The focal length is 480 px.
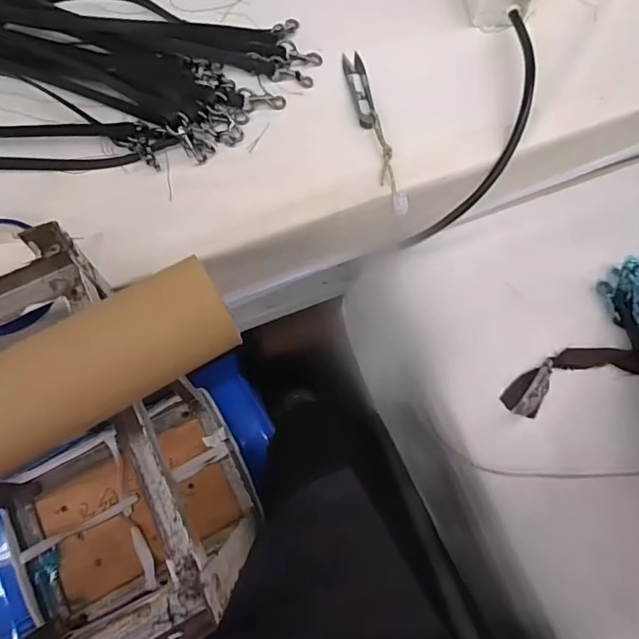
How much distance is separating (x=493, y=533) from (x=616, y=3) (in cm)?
62.1

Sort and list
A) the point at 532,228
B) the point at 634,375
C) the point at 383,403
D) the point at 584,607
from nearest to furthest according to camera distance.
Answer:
the point at 584,607 < the point at 634,375 < the point at 532,228 < the point at 383,403

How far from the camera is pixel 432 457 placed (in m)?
0.664

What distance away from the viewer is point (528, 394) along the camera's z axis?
0.502 m

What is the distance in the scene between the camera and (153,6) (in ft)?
1.754

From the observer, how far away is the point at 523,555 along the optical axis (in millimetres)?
474

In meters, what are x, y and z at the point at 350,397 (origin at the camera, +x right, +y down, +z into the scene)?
(0.070, 0.178, 1.095)

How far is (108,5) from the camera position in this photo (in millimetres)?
523

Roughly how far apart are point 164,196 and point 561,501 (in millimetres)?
493

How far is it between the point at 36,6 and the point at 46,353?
0.447 metres

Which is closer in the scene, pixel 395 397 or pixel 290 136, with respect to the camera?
pixel 290 136

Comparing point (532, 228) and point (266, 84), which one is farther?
point (532, 228)

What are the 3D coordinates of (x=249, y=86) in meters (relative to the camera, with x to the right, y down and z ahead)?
(-0.072, -0.241, 0.497)

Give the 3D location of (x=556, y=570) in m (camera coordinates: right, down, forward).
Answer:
(0.231, 0.244, 0.469)

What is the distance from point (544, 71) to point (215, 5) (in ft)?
1.226

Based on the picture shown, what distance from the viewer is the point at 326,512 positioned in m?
0.584

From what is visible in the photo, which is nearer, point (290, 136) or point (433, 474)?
point (290, 136)

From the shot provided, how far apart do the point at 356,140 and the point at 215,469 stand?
0.586 metres

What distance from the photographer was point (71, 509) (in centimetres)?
74.7

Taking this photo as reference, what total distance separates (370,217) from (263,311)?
0.246 m

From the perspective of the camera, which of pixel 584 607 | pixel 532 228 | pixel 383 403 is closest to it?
pixel 584 607

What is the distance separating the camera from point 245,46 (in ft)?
1.654

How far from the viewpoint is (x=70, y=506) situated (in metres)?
0.748
